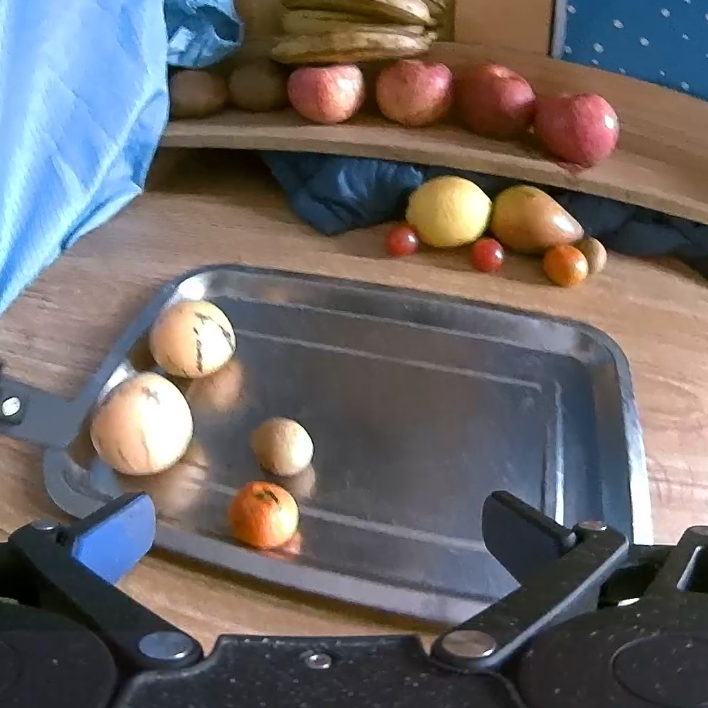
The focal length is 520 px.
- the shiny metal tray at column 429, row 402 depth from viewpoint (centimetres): 27
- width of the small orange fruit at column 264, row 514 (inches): 1
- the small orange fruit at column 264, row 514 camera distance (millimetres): 208
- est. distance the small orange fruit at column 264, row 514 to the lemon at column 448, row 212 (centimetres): 25
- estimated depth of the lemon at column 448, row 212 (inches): 14
